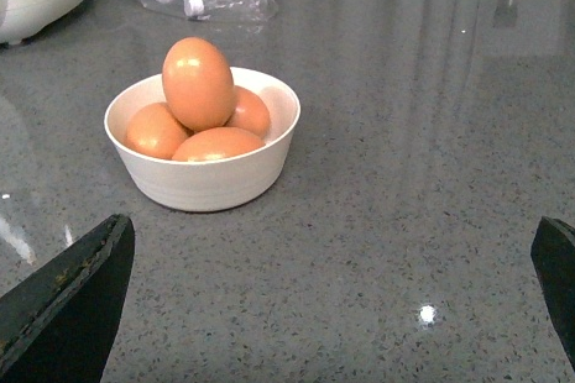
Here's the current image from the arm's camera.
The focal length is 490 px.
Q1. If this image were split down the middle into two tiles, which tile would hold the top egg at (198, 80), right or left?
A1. left

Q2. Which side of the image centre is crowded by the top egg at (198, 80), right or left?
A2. left

